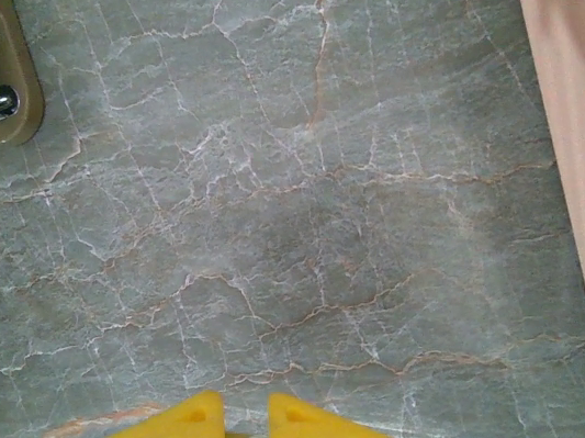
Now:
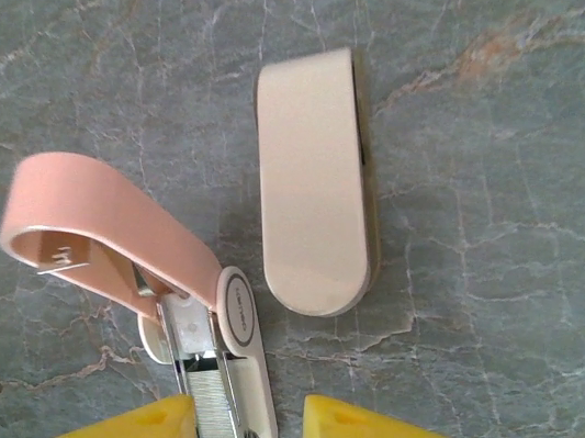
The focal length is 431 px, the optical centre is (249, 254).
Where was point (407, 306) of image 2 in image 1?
[72, 131]
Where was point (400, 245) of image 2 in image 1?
[54, 81]
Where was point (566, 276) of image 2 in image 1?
[173, 70]
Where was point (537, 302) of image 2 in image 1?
[159, 99]
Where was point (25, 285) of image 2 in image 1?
out of view
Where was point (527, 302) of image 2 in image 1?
[152, 101]
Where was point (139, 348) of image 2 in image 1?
out of view
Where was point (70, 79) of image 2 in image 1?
out of view
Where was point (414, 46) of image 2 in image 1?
out of view
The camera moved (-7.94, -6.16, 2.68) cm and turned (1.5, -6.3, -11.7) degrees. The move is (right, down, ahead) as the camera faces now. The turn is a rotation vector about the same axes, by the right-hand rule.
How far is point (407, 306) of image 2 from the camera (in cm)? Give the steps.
In image 1: (72, 131)
Lens distortion: small
With the camera's turn undone = (72, 131) rotated by (-1.5, 6.3, 11.7) degrees = (152, 120)
Shift in x = 152 - 407 = -255 px
Pixels from centre = 152 - 249 = -97 px
Depth = (focal length × move right - pixels from centre × move ahead) / shift = (431 × (-7.94) - (-97) × 2.68) / (-255) = (-3422.14 - (-259.96)) / (-255) = -3162.18 / (-255) = 12.4 cm
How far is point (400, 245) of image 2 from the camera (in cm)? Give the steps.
In image 1: (54, 81)
Lens distortion: small
With the camera's turn undone = (54, 81) rotated by (-1.5, 6.3, 11.7) degrees = (145, 71)
Shift in x = 145 - 400 = -255 px
Pixels from centre = 145 - 249 = -104 px
Depth = (focal length × move right - pixels from centre × move ahead) / shift = (431 × (-7.94) - (-104) × 2.68) / (-255) = (-3422.14 - (-278.72)) / (-255) = -3143.42 / (-255) = 12.3 cm
